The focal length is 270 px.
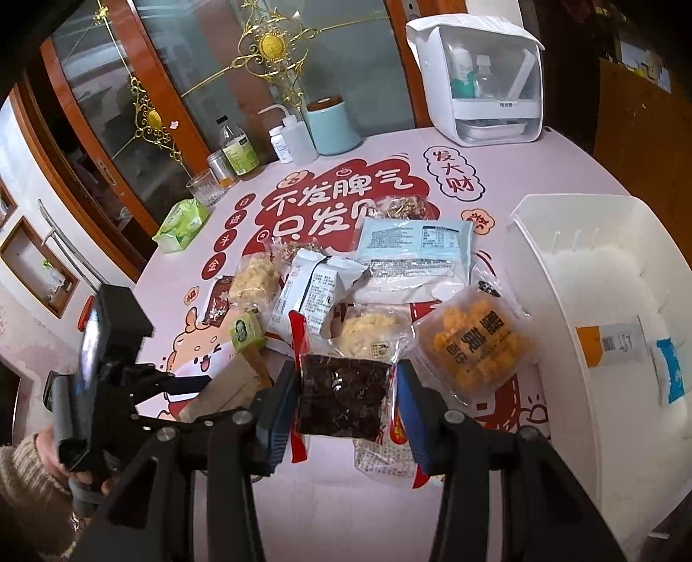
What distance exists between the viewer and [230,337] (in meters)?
0.325

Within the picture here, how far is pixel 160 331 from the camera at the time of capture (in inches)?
14.95

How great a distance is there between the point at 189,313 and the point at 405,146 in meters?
0.550

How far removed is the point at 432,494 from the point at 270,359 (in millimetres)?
218

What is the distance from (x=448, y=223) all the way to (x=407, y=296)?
0.107 metres

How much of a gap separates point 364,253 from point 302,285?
8.9 centimetres

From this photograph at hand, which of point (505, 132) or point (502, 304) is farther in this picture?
point (505, 132)

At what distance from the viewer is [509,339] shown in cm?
18.8

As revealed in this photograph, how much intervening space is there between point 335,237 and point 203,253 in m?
0.289

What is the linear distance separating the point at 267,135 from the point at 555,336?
0.782 m

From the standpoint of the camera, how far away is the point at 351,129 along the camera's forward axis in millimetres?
534

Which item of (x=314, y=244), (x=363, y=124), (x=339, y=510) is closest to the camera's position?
(x=339, y=510)

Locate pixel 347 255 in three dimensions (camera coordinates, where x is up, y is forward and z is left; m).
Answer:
(0.056, 0.352, 0.000)

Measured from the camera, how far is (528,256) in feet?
0.621

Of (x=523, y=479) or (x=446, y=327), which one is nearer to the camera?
(x=523, y=479)

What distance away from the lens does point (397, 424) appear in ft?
0.367

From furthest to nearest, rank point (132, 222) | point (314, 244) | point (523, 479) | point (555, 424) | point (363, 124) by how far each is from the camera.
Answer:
point (132, 222)
point (363, 124)
point (314, 244)
point (555, 424)
point (523, 479)

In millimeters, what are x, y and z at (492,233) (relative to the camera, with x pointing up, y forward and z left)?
(86, 307, -194)

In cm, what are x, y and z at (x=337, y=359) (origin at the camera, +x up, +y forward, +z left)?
(-2.9, 12.4, 0.5)

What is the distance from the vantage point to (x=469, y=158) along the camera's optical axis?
1.409 ft

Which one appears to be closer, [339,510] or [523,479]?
[523,479]

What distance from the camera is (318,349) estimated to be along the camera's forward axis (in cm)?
12.8

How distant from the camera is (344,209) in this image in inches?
16.45
